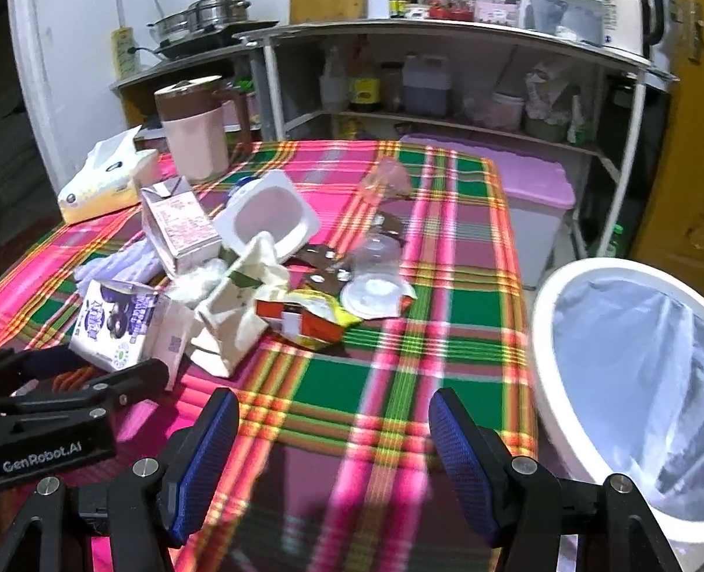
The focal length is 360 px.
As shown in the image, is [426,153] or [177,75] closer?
[426,153]

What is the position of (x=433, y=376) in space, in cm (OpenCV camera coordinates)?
(4.5, 4.9, 19.0)

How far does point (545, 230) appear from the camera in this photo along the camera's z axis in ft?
2.75

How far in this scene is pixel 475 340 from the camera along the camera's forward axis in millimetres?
208

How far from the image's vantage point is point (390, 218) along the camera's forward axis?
11.10 inches

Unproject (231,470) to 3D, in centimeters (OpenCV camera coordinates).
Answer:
(-5.7, 8.9, 14.9)

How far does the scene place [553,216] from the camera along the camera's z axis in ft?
2.63

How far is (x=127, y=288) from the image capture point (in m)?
0.17

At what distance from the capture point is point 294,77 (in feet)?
3.37

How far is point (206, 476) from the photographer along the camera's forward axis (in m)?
0.08

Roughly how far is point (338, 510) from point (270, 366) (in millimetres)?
93

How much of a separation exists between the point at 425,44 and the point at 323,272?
116.5cm

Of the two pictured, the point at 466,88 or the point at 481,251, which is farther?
the point at 466,88

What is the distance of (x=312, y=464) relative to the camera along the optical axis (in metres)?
0.15

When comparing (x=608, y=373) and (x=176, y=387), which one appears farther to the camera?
(x=608, y=373)

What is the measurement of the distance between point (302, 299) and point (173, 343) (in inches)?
2.98

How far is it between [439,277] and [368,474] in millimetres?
152

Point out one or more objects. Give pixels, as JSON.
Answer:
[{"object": "white bin", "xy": [556, 321]}]
